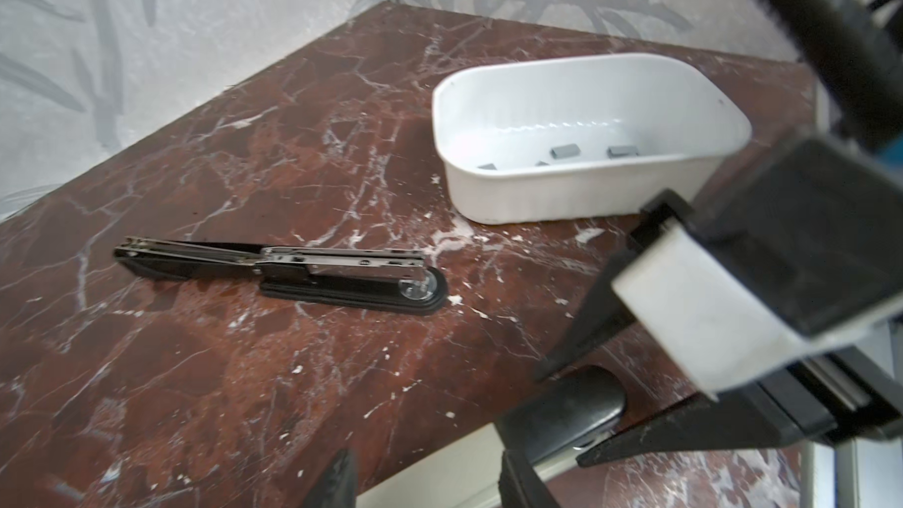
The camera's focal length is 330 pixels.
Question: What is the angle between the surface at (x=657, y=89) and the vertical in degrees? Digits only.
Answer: 19

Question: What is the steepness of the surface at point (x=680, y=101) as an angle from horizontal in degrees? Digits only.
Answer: 75

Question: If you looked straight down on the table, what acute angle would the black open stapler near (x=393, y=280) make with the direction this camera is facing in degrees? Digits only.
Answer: 82

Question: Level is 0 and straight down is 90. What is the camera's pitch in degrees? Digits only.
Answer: 49

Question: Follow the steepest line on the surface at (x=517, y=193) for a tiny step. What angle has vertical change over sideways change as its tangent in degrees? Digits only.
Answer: 82

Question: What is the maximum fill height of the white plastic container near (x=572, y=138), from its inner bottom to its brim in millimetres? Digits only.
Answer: 62

